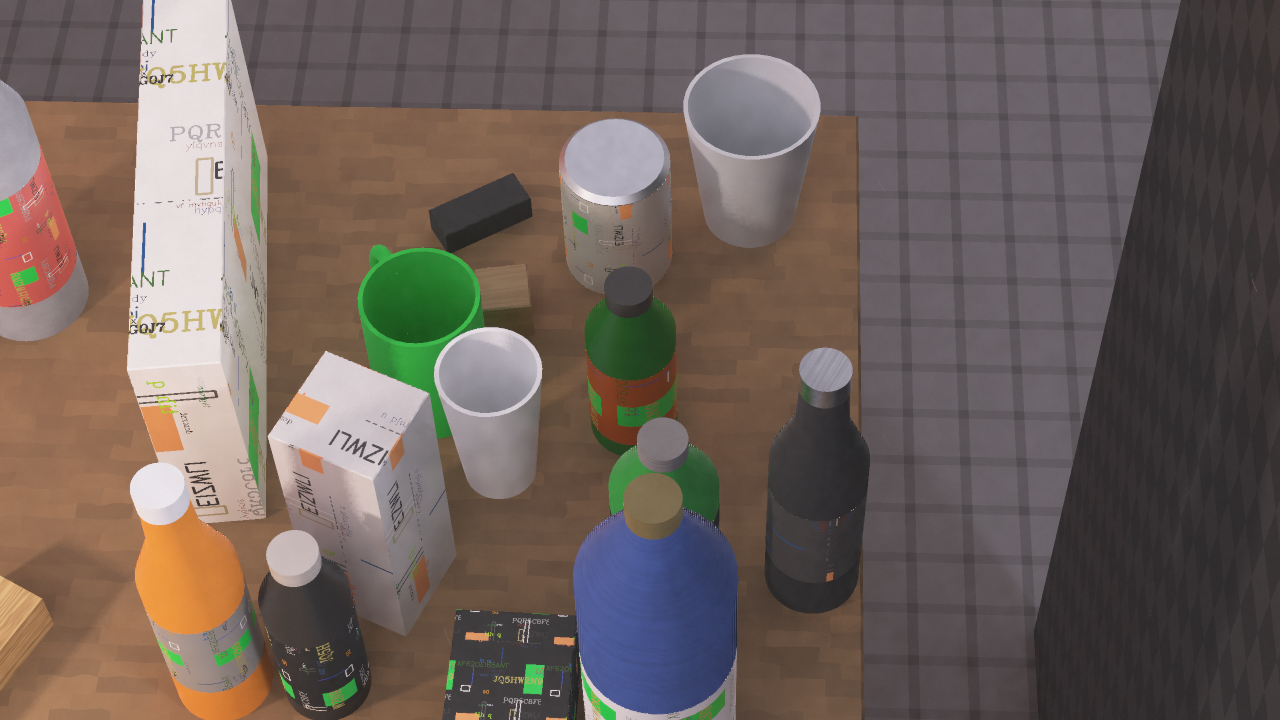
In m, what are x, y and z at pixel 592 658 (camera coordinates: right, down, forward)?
(-0.026, 0.161, 1.329)

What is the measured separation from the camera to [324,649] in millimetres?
1445

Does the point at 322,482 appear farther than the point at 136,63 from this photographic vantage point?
No

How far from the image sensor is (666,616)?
50.14 inches

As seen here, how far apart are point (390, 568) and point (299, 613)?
8.0cm

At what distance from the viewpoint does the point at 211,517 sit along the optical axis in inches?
62.81

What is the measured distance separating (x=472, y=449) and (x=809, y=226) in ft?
1.059

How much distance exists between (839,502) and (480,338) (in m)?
0.260

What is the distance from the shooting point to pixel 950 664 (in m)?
2.423

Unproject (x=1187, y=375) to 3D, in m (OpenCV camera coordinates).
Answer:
(0.363, 0.010, 1.628)

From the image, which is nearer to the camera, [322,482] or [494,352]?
[322,482]

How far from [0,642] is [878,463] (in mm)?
1222

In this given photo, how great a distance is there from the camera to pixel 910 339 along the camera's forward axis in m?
2.643

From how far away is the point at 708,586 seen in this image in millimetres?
1280

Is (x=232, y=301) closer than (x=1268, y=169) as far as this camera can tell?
No

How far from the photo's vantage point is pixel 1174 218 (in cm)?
169.1

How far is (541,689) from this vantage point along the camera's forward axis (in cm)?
145.7
